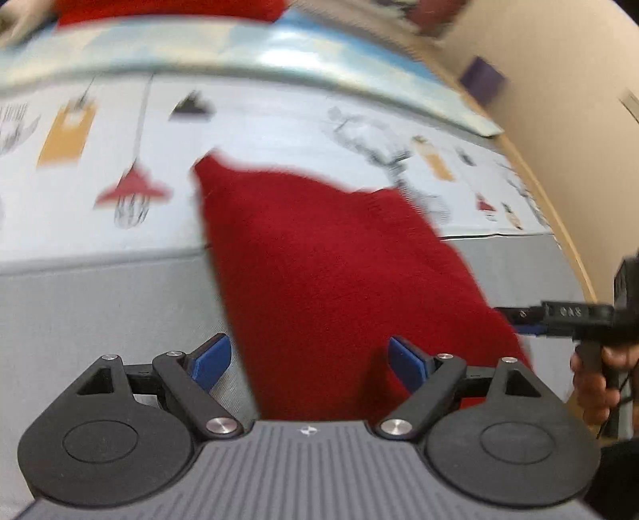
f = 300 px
For the spot at pixel (304, 440) versus the spot at pixel (445, 36), the deeper object is the spot at pixel (445, 36).
For the spot at pixel (92, 77) versus the spot at pixel (303, 281), the deeper object is the spot at pixel (92, 77).
For the spot at pixel (150, 193) versus the spot at pixel (70, 290), the deeper object is the spot at pixel (150, 193).
The actual distance between the spot at pixel (303, 281) and the spot at pixel (445, 36) is close to 163.1 centimetres.
